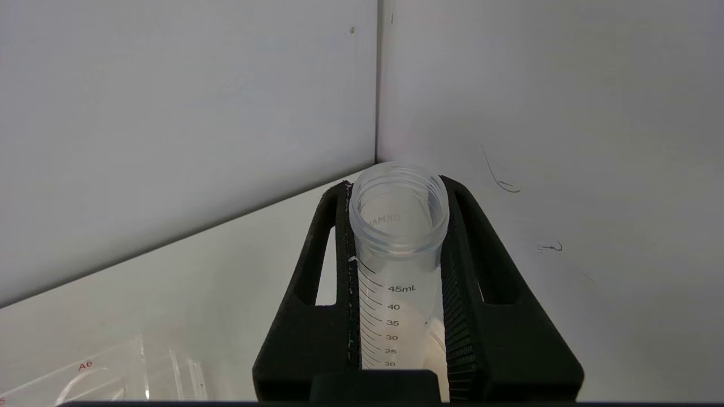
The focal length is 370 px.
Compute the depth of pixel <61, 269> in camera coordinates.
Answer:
Approximately 27.2 centimeters.
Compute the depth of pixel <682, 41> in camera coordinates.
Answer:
Approximately 9.7 centimeters.
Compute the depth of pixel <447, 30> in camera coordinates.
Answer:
Approximately 18.3 centimeters.
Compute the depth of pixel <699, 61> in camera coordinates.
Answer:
Approximately 9.5 centimeters.
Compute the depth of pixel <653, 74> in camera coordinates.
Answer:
Approximately 10.6 centimeters.
